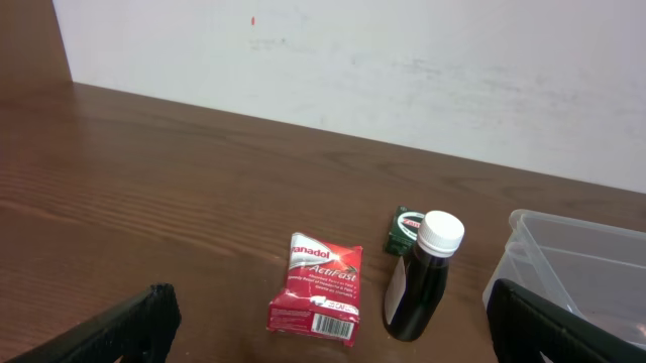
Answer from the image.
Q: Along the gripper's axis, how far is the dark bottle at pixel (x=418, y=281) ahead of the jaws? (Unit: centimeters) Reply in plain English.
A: Around 11.3 centimetres forward.
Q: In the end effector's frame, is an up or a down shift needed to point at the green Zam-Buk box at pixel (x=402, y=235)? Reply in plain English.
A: The gripper should go down.
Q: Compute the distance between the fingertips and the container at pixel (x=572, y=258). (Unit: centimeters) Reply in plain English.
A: My estimate: 29.0 centimetres.
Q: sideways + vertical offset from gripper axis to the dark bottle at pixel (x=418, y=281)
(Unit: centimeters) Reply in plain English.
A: Shift 6.8 centimetres right and 9.9 centimetres down.
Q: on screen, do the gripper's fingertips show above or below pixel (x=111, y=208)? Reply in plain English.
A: The gripper's fingertips appear below pixel (x=111, y=208) in the camera image.
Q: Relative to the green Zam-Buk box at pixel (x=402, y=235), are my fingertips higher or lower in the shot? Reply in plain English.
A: The fingertips are lower in the shot.
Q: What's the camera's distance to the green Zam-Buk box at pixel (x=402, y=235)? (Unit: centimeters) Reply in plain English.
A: About 35.3 centimetres from the camera.
